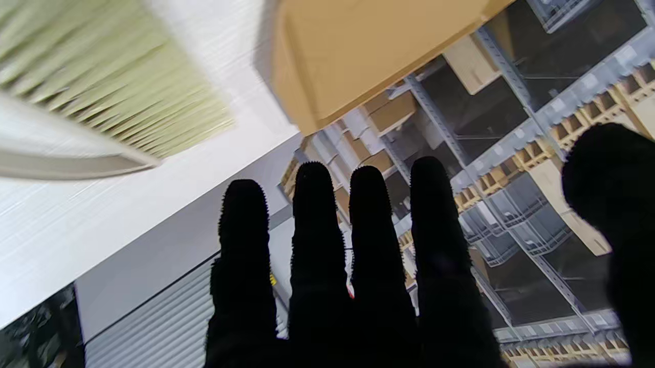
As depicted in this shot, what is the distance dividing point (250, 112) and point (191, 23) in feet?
0.379

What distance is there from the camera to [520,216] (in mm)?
483

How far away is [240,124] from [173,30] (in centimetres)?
12.7

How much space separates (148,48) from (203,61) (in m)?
0.037

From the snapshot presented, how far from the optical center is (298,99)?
0.918 feet

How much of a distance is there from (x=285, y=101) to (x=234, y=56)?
7.2 cm

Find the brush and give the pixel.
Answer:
(107, 82)

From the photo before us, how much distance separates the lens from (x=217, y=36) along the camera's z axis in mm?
188

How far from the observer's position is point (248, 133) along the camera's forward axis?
315 mm

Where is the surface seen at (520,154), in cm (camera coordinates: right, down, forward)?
(31.6, -4.6, 47.1)

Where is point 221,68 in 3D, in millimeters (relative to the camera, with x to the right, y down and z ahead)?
(-86, -87, 213)

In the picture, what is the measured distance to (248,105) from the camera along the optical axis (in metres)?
0.271

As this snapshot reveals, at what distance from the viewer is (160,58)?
0.176 m

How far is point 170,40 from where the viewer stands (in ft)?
0.560

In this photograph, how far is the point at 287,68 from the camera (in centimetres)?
23.0
